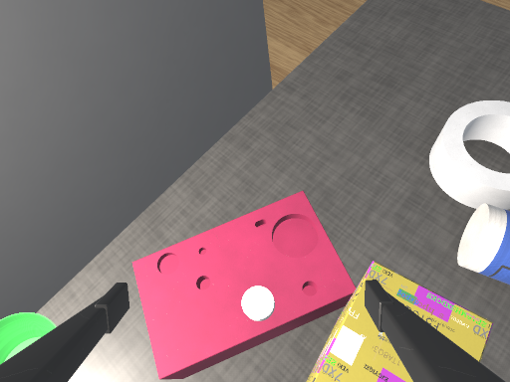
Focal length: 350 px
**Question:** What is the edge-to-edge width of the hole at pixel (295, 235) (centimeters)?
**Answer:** approx. 4.4 cm

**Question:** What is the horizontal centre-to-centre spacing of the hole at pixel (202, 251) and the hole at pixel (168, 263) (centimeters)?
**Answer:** approx. 3.5 cm

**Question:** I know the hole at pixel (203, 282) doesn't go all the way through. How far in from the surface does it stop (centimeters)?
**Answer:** approx. 1.3 cm

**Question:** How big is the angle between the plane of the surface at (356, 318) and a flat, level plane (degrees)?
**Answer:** approx. 0°

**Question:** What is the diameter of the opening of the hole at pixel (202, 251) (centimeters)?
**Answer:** approx. 0.7 cm

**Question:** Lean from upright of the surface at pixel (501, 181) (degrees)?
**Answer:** approx. 90°

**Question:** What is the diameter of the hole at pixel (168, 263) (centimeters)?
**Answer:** approx. 2.1 cm

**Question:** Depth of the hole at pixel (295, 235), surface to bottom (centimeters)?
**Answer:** approx. 1.1 cm

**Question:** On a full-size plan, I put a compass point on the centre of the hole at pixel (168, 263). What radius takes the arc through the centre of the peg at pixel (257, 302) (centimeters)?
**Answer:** approx. 9.6 cm

